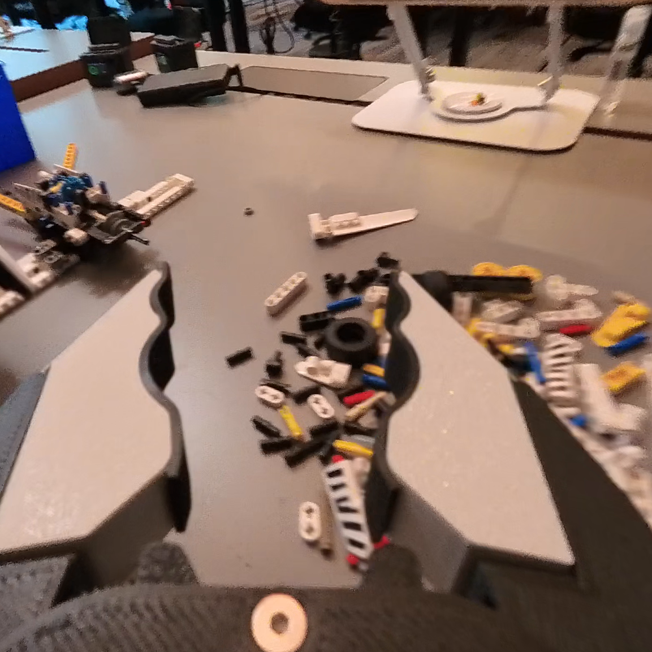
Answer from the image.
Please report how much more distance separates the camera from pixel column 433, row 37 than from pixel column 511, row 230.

Approximately 305.4 cm

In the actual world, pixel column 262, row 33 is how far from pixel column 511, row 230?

Approximately 203.1 cm

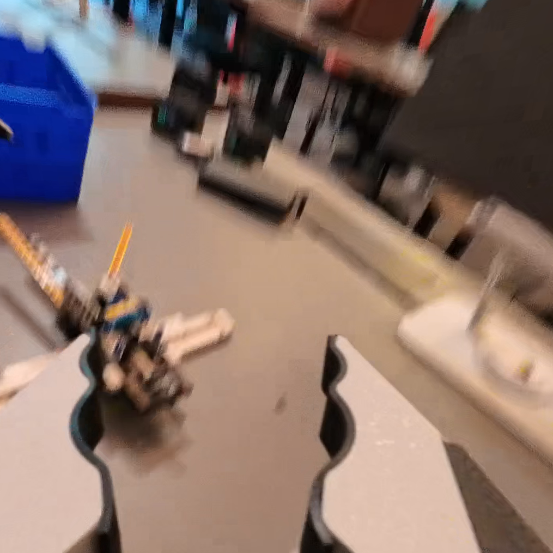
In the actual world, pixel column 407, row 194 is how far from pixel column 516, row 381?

Approximately 316.5 cm

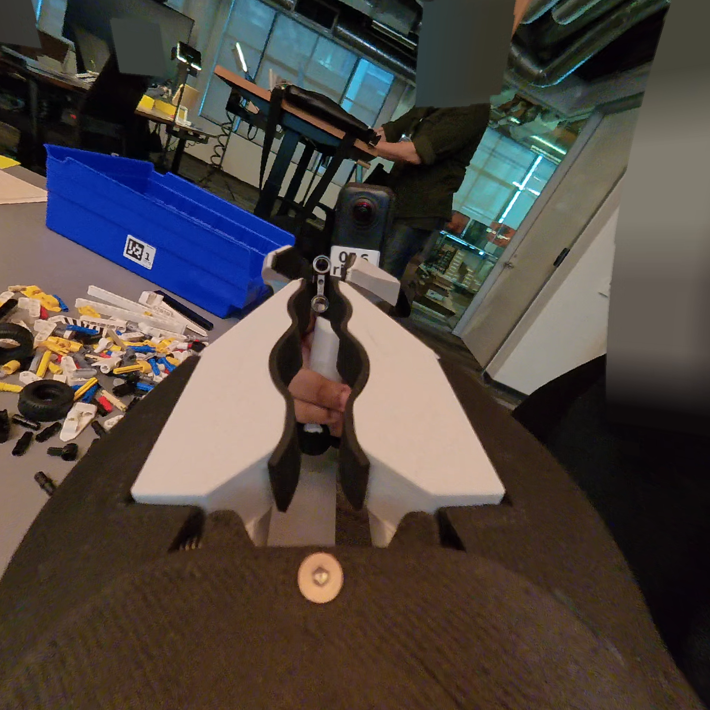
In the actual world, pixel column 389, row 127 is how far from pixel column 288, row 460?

Approximately 238.7 cm

